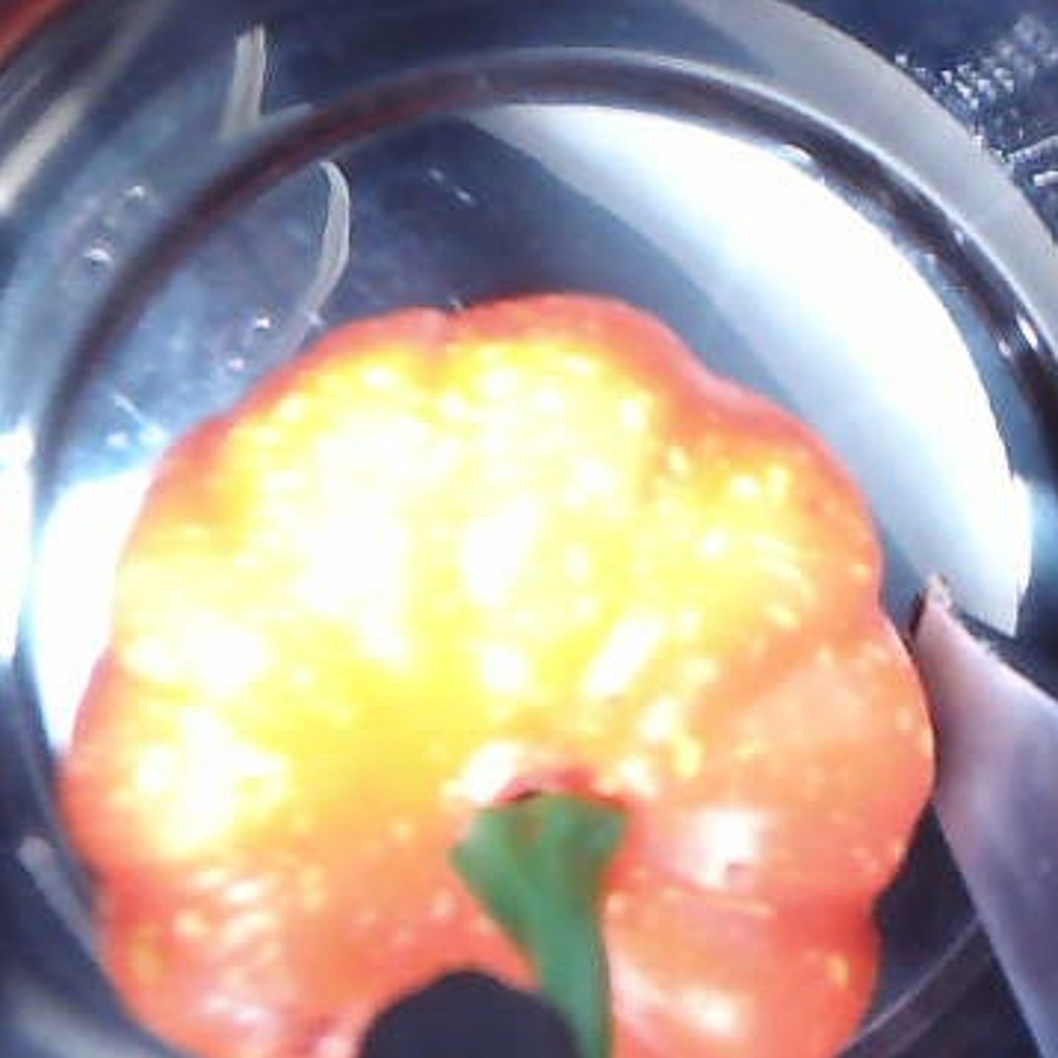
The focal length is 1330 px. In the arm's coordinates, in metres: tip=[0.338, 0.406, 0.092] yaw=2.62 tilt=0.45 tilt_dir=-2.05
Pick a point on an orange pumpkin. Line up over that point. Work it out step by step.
Orange pumpkin: pixel (483, 557)
Spot straight below the gripper: (445, 628)
Offset right in the picture ~ 0.003 m
Offset up in the picture ~ 0.010 m
Picture right, in the arm's axes = (cos(yaw), sin(yaw)) = (cos(2.62), sin(2.62)) = (-0.867, 0.498)
Picture up, in the arm's axes = (-sin(yaw), cos(yaw)) = (-0.498, -0.867)
Move = offset right * picture right + offset up * picture up = 0.003 * (-0.867, 0.498) + 0.010 * (-0.498, -0.867) = (-0.008, -0.007) m
Goal = tip + move = (0.338, 0.406) + (-0.008, -0.007) = (0.330, 0.399) m
Length of the move = sqrt((-0.008)**2 + (-0.007)**2) = 0.011 m
Lined up before moving (within 0.02 m)? 0.011 < 0.02, so yes
